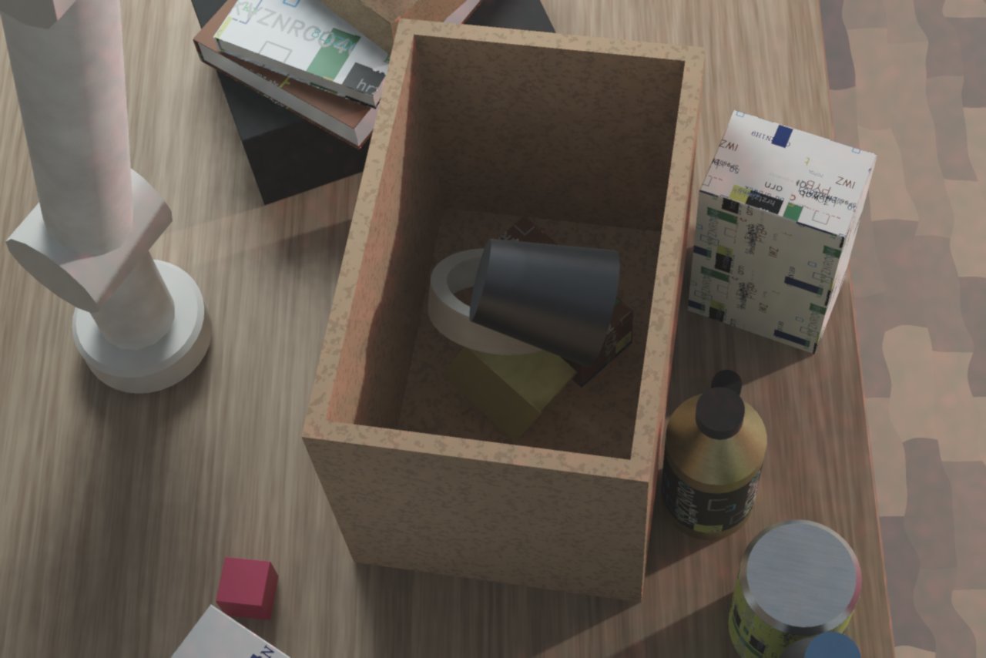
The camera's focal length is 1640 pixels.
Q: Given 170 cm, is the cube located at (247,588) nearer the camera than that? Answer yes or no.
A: yes
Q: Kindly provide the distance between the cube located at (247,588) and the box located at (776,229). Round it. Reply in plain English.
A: roughly 42 cm
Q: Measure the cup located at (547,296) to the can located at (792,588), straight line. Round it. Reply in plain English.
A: About 23 cm.
